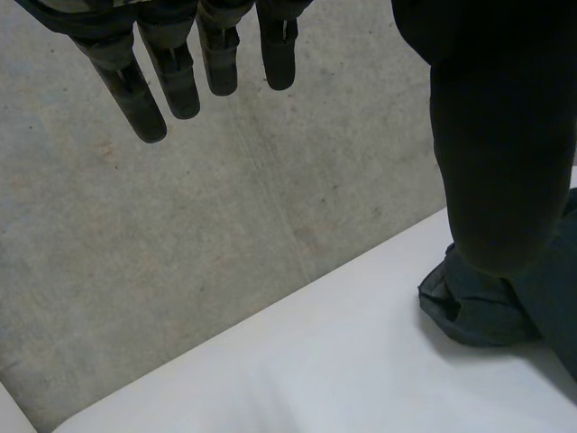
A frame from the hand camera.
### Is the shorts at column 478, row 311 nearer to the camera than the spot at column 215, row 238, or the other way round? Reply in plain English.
From the camera's viewpoint, the closer of the spot at column 215, row 238 and the shorts at column 478, row 311 is the shorts at column 478, row 311.

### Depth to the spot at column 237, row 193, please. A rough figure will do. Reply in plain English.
The spot at column 237, row 193 is at a depth of 71 centimeters.

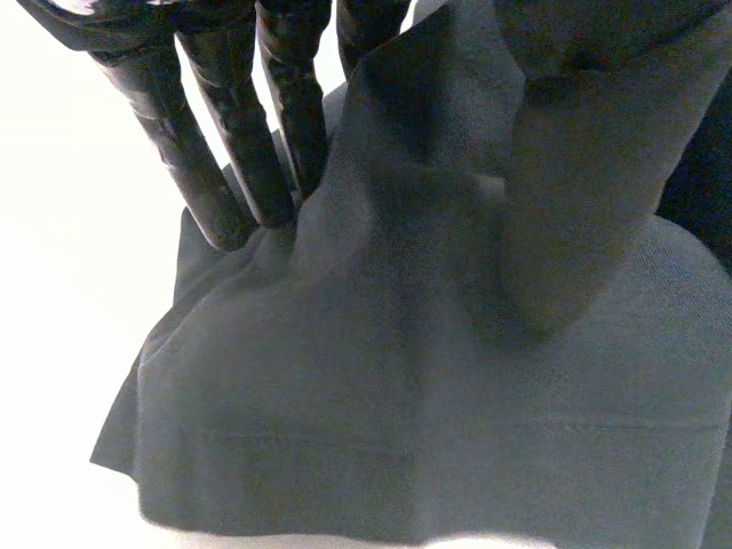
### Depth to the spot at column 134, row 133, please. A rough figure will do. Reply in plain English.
The spot at column 134, row 133 is at a depth of 63 centimeters.

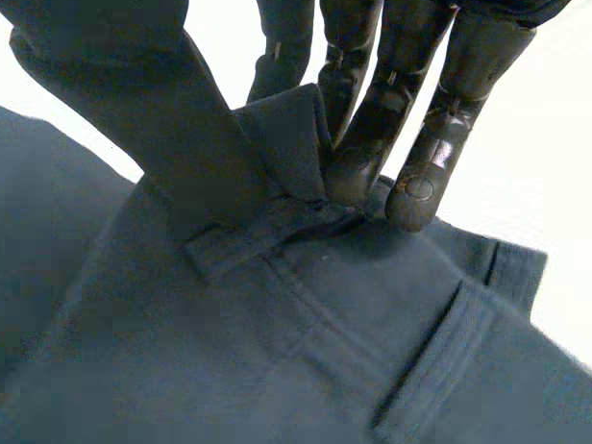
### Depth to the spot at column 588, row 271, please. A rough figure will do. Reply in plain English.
The spot at column 588, row 271 is at a depth of 55 centimeters.

